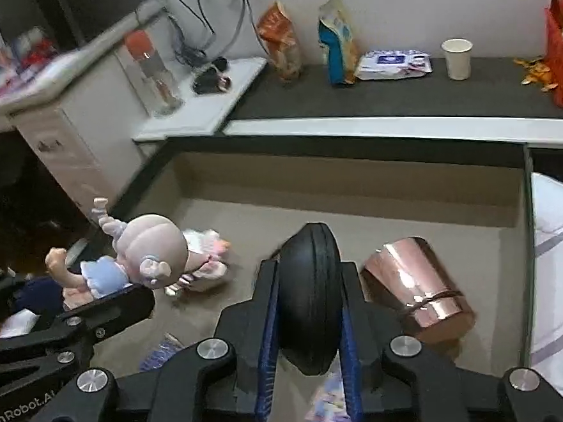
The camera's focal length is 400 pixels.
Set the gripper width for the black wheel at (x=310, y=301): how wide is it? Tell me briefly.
The width of the black wheel at (x=310, y=301) is 0.017 metres.
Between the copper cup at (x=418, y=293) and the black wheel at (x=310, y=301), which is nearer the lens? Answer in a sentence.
The black wheel at (x=310, y=301) and the copper cup at (x=418, y=293) differ in depth, and the closer of them is the black wheel.
